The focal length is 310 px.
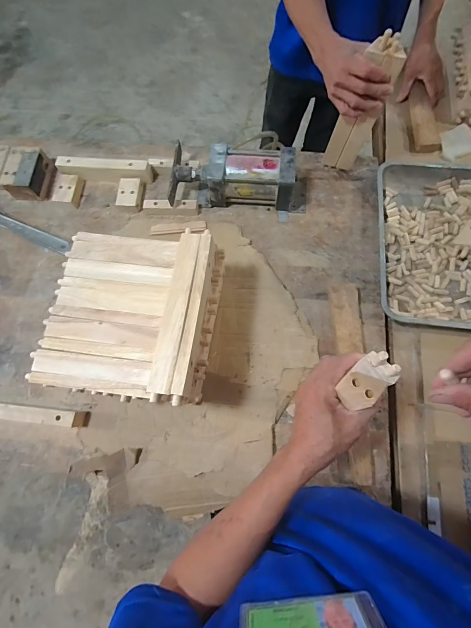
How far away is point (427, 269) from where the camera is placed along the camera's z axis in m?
0.676

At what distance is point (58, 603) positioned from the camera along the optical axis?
120.6 centimetres

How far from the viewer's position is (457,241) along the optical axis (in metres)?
0.680

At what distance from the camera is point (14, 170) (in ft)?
2.355

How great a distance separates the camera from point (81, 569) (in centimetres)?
122.2

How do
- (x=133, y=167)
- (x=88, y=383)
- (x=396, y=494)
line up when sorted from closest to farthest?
(x=88, y=383) < (x=396, y=494) < (x=133, y=167)

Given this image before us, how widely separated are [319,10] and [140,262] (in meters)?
0.563

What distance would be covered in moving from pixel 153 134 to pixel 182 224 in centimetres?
158.5

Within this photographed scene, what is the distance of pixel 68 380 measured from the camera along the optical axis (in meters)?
0.467

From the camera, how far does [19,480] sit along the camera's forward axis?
4.345ft

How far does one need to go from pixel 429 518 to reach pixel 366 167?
2.445 feet

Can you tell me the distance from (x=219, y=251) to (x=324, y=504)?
0.412 m

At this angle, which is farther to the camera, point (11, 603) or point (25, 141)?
point (11, 603)

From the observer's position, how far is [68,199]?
722mm

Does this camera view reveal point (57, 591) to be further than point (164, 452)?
Yes

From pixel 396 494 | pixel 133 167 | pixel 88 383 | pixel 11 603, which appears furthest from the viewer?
pixel 11 603

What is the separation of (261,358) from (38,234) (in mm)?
588

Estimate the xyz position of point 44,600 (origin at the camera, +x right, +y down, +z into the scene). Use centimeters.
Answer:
(-74.3, 111.5, 120.1)

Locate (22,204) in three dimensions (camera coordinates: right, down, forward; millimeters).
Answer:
(-525, -270, 760)

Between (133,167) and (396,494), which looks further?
(133,167)

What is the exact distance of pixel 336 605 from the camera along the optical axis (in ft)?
0.764

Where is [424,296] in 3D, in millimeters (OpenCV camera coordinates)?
(401, -38, 656)

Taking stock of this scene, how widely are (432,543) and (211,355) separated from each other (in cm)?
42.5
